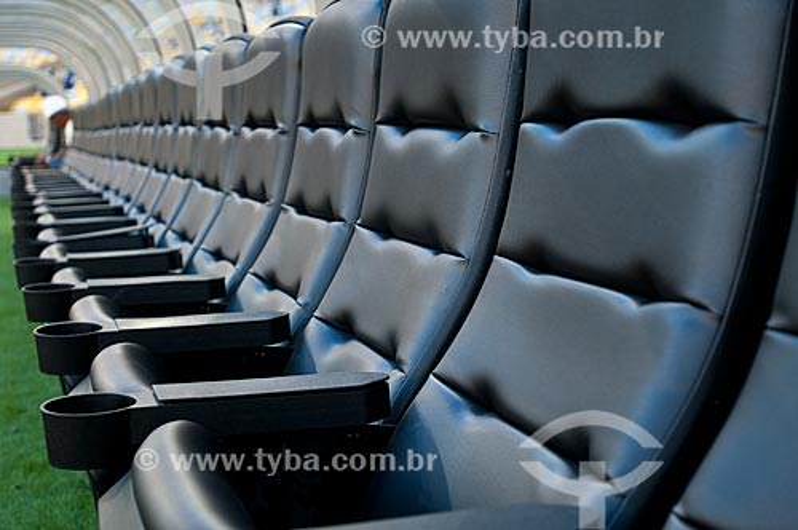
1. For my lab report, what is the width of the cup holder at (88, 430), in m? Tell me briefly.
Around 0.10 m, I'd say.
2. Give the depth of the cup holder at (88, 430) relative to the camera. (in m) Tell me briefly.
Close to 1.76 m.
